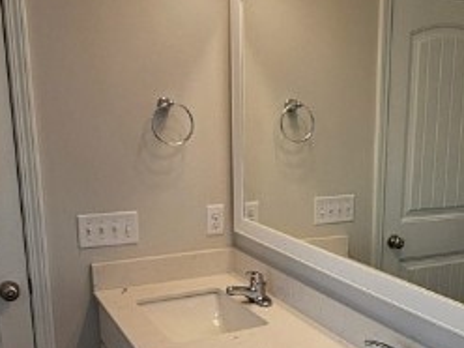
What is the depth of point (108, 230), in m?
2.077
